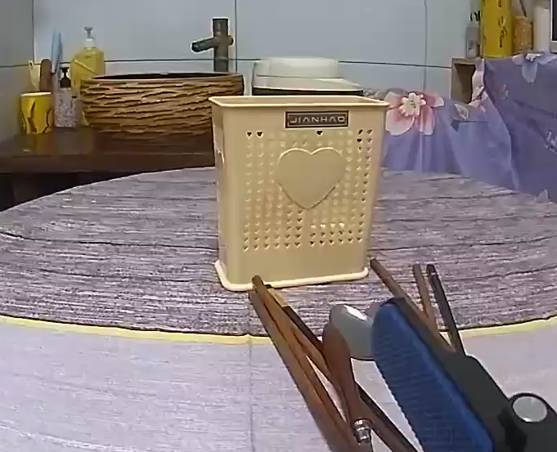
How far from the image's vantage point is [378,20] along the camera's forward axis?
1.409m

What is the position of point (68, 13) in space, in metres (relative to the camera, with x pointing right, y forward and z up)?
(-0.584, 1.244, 0.604)

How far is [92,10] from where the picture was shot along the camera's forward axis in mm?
1253

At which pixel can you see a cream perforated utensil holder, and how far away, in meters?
[297, 190], 0.402 meters

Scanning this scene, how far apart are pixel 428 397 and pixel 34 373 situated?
0.899 ft

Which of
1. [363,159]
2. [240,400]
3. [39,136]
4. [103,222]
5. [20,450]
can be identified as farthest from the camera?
[39,136]

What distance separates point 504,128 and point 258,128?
0.995 m

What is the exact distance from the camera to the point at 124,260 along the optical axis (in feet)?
1.517

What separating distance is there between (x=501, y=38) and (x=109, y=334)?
4.371 feet

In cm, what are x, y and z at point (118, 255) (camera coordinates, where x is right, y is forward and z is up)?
(-15.4, 47.0, -3.0)

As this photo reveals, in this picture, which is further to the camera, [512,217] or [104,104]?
[104,104]

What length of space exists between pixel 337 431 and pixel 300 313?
0.141 m

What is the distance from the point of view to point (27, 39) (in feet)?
3.906

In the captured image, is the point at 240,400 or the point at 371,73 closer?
the point at 240,400

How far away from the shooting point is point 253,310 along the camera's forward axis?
0.391m

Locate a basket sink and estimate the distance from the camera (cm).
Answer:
(162, 105), 96.7 cm

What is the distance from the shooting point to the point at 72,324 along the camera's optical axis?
0.346m

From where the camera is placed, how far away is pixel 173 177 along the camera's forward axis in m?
0.752

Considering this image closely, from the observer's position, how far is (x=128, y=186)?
0.698 meters
